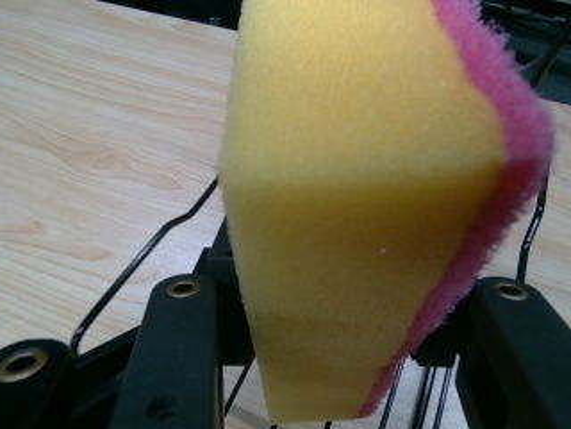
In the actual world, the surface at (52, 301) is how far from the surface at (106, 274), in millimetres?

28 millimeters

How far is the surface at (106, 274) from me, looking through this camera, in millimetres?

210 millimeters

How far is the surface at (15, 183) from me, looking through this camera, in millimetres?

250 millimeters

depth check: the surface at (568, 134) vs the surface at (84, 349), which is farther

The surface at (568, 134)

